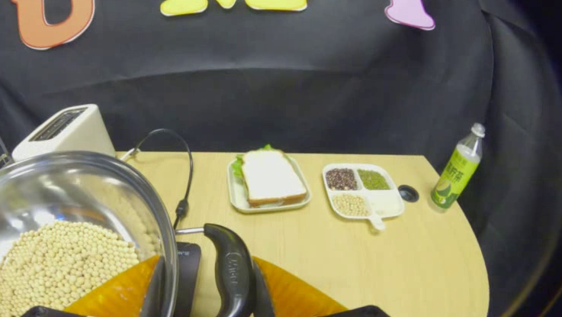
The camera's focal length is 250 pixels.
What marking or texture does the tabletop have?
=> A light wood grain
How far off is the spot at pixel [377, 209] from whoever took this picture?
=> 43.2 cm
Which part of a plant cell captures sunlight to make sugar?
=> The chloroplast
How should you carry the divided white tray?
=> Keep it level to avoid spilling
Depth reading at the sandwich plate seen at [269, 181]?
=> 43.6 cm
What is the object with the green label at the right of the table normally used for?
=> It is a bottle used for holding a drink.
